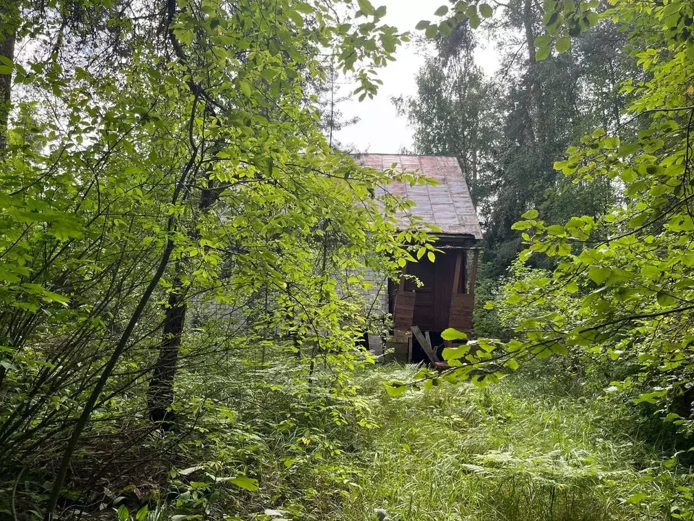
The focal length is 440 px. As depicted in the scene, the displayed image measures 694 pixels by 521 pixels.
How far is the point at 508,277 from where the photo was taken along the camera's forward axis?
49.6ft

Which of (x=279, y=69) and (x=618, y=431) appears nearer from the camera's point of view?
(x=279, y=69)

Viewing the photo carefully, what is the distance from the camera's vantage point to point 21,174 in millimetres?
2448

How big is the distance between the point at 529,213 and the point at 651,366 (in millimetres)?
2864

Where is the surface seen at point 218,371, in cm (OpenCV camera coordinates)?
(-108, 93, 375)

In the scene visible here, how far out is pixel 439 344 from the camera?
12.9 m

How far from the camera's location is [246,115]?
196 centimetres

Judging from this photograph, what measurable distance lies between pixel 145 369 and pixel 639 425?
5.59m

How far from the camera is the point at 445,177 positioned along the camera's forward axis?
528 inches

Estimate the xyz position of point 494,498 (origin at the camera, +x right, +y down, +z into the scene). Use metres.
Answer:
(1.19, 1.92, 3.59)

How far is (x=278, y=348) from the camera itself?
4567 millimetres

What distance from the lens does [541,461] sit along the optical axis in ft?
12.6

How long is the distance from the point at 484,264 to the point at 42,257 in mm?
18333

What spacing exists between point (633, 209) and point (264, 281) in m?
2.70

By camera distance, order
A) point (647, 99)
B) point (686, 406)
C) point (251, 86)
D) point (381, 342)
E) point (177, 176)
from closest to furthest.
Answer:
point (251, 86), point (177, 176), point (647, 99), point (686, 406), point (381, 342)

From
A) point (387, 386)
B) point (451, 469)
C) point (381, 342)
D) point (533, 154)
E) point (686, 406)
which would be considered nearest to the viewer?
point (387, 386)

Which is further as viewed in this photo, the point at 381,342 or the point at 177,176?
the point at 381,342

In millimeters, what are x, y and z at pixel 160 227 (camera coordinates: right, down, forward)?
(-1057, -187, 2528)

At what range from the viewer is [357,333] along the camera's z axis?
391 centimetres

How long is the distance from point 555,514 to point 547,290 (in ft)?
7.54

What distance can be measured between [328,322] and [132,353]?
1448 millimetres

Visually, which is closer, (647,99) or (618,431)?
(647,99)

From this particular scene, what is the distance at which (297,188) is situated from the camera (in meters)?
2.57
